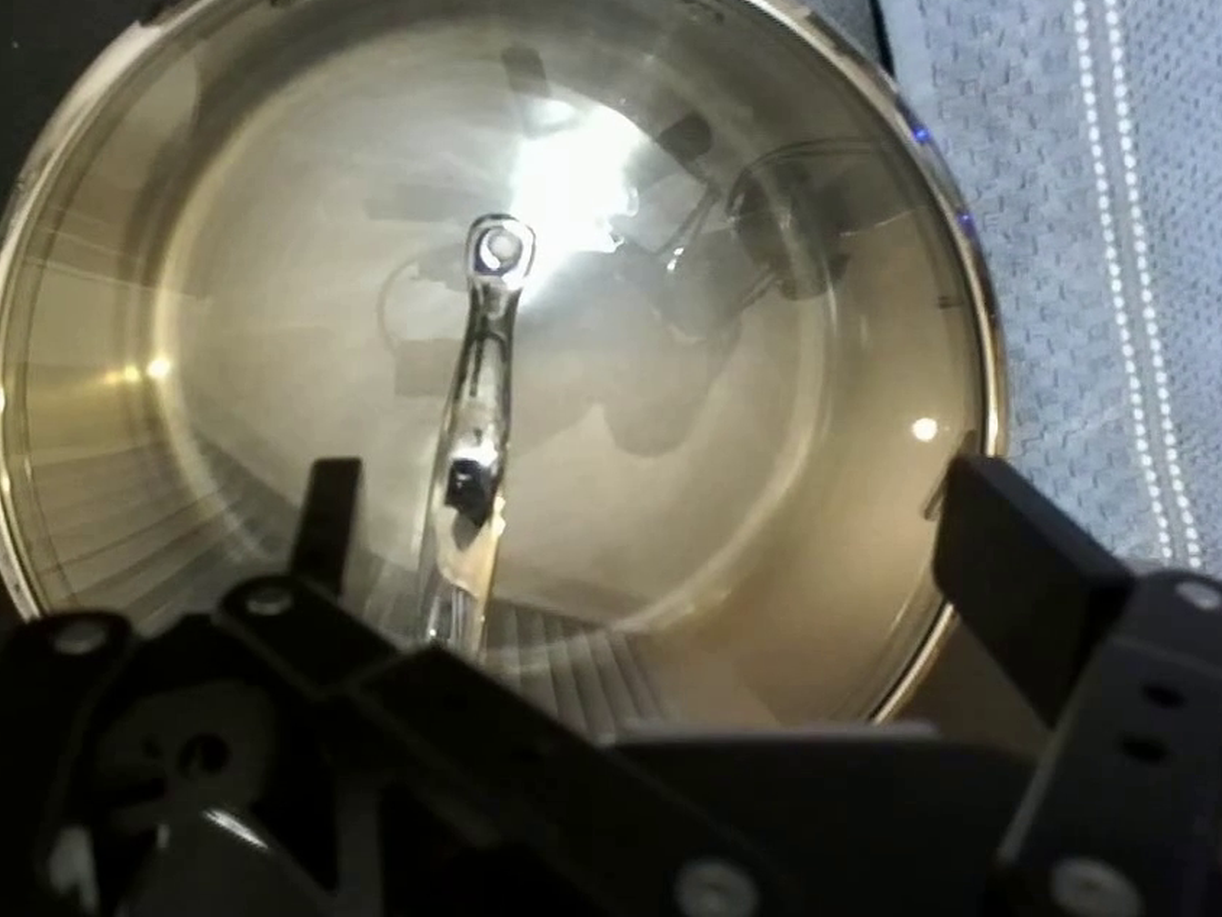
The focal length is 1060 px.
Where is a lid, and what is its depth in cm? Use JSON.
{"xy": [610, 325], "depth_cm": 36.7}
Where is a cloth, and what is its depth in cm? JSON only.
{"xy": [1131, 13], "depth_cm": 32.8}
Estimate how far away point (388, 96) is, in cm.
35.1
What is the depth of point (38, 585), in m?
0.274
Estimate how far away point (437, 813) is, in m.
0.085
